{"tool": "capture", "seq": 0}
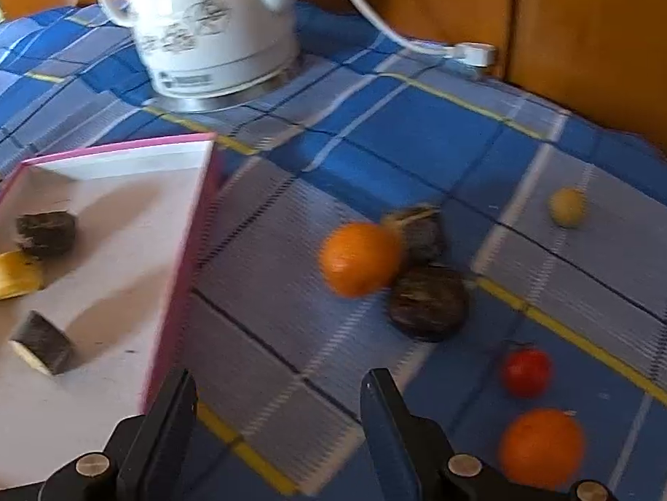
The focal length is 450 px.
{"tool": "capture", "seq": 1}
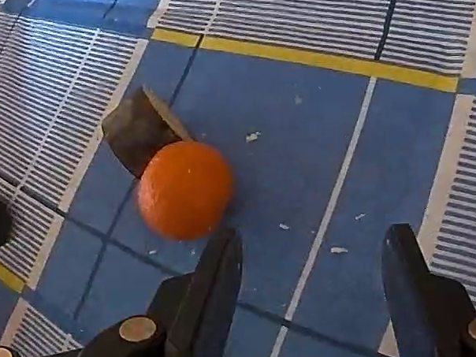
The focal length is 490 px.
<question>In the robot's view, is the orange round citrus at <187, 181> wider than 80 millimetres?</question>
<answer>no</answer>
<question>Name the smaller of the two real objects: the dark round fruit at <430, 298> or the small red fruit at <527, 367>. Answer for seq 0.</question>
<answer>the small red fruit</answer>
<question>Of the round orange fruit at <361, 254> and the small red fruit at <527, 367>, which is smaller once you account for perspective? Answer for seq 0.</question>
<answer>the small red fruit</answer>
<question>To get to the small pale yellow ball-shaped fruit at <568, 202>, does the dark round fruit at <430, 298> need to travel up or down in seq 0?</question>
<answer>up</answer>
